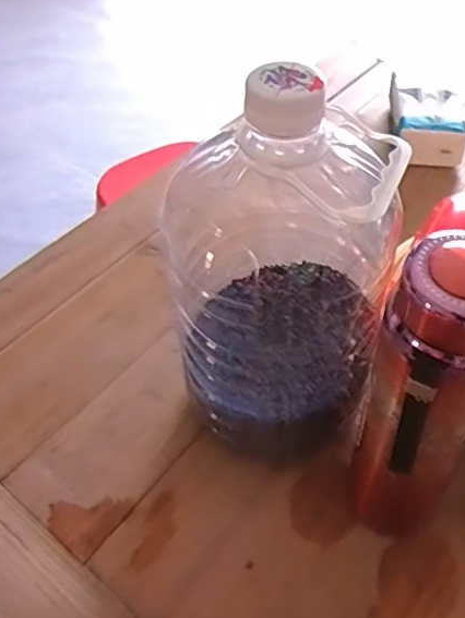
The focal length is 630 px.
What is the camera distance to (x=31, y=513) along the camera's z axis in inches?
21.94

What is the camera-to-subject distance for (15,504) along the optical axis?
1.850 feet

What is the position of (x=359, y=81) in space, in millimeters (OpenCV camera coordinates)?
(200, -359, 954)

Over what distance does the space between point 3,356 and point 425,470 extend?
42.9 cm

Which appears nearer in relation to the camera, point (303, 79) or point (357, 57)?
point (303, 79)

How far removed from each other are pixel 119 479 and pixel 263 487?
125 millimetres

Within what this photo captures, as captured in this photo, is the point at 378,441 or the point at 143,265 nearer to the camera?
the point at 378,441

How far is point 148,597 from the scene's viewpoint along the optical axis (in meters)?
0.508

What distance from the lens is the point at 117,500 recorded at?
558mm

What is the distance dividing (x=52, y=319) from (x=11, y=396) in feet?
0.310

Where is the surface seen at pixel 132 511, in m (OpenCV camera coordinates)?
(-0.082, 0.168, 0.552)

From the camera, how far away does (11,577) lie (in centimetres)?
52.3

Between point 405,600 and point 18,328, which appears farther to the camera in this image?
point 18,328

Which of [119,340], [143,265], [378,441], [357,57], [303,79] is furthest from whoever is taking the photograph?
[357,57]

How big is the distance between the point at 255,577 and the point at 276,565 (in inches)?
0.72

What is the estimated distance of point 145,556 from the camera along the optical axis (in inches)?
20.83

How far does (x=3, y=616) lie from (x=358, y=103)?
762 mm

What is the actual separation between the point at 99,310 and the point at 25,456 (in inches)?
6.52

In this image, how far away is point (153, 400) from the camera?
61.4 centimetres

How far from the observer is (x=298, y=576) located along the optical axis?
51.0 centimetres

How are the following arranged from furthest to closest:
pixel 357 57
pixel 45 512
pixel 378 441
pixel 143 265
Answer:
pixel 357 57 > pixel 143 265 > pixel 45 512 > pixel 378 441

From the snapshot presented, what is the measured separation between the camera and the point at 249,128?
15.07 inches

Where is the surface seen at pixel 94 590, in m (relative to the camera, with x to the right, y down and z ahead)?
(-0.104, 0.214, 0.515)
